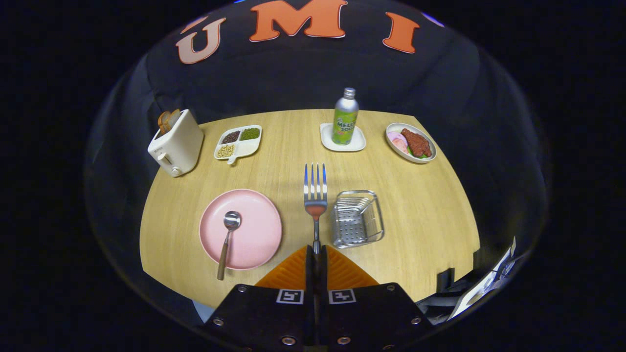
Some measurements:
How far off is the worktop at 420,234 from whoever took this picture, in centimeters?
Maybe 30.3 centimeters.
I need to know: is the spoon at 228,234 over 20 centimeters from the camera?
Yes
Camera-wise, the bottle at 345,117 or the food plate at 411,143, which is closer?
The bottle, by the look of it.
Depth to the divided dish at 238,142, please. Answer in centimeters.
It's 45.8 centimeters away.
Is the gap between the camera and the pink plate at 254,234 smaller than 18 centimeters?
No
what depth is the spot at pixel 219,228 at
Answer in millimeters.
I'd estimate 307 millimeters.
